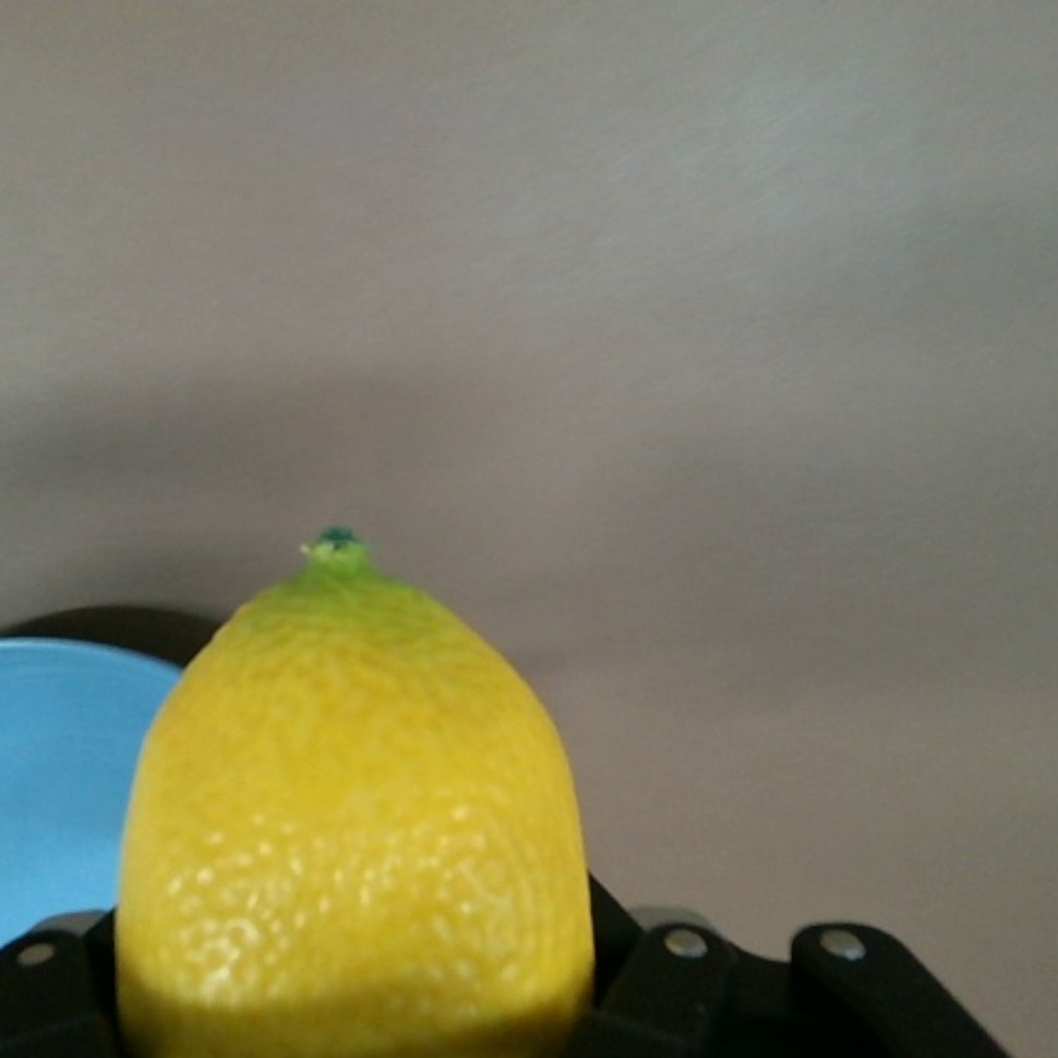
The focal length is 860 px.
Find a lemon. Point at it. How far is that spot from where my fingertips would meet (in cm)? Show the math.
Where the fingertips would meet: pixel (380, 843), depth ~ 16.4 cm
Lemon: pixel (355, 876), depth ~ 9.2 cm
Forward = object depth - fingertip depth = 9.2 - 16.4 = -7.2 cm
Right of the fingertips ~ 0.2 cm
Down from the fingertips ~ -2.3 cm
Straight-line distance = sqrt(forward**2 + right**2 + down**2) = sqrt((-7.2)**2 + 0.2**2 + (-2.3)**2) = 7.6 cm
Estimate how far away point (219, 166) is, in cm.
22.7
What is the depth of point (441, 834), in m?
0.10
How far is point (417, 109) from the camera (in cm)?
22.4
